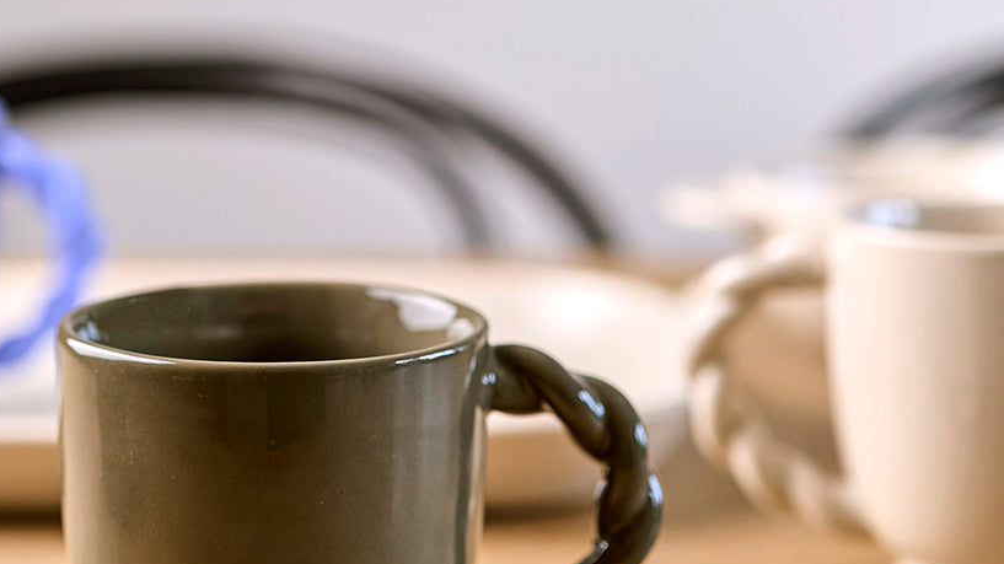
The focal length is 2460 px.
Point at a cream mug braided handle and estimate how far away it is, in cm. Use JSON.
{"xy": [736, 407], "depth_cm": 63.3}
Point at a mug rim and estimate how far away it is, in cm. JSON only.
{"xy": [269, 365], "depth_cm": 45.5}
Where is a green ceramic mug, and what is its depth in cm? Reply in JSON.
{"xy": [310, 524], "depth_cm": 46.1}
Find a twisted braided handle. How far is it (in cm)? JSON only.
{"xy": [611, 530], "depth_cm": 49.2}
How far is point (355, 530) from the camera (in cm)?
46.4
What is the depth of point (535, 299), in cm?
85.3
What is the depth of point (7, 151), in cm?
72.5
